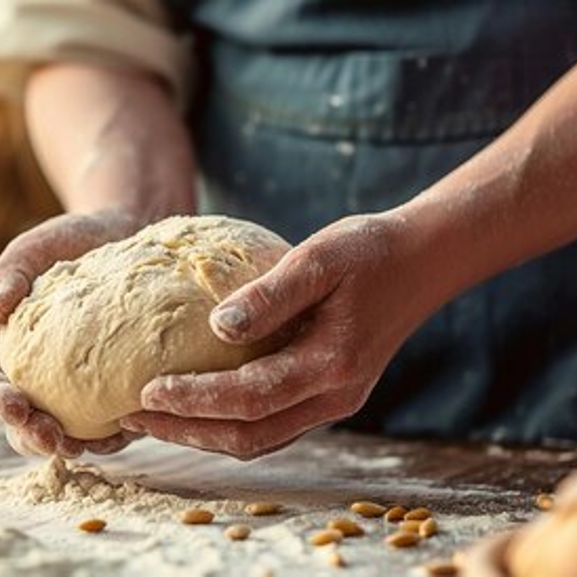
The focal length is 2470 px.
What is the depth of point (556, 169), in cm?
141.2
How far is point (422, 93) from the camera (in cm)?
156.6
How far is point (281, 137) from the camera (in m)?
1.64
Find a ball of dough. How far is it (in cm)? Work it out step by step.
Position in the image: (131, 319)
Endpoints: (20, 388), (272, 232)
Apparent size = sqrt((272 - 20)**2 + (388 - 232)**2) = 296 px
Real size ~ 16.0 cm
Distance = focal length * real size / apparent size = 2470 * 16.0 / 296 = 133.5 cm
